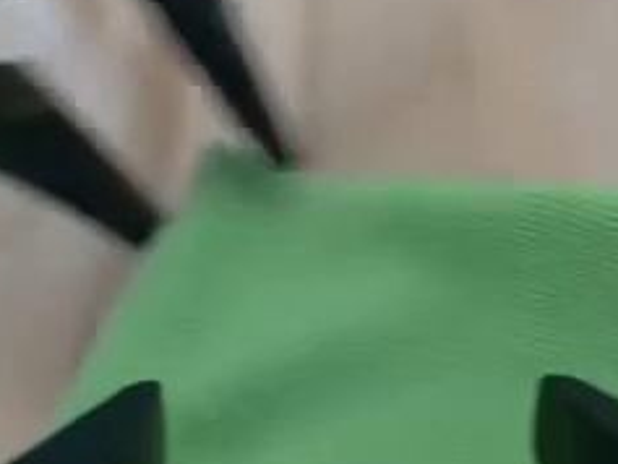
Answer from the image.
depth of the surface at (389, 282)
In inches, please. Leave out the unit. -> 8
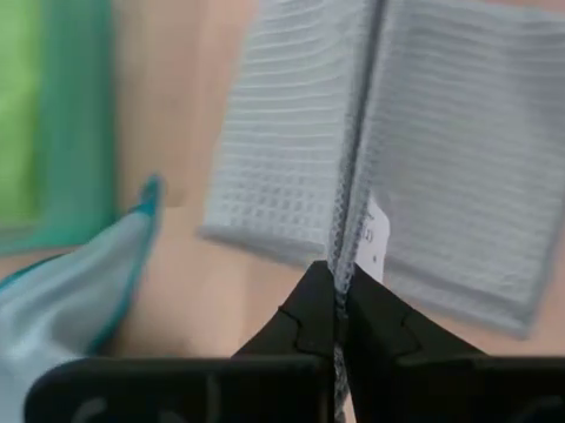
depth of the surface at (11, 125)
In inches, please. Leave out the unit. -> 7
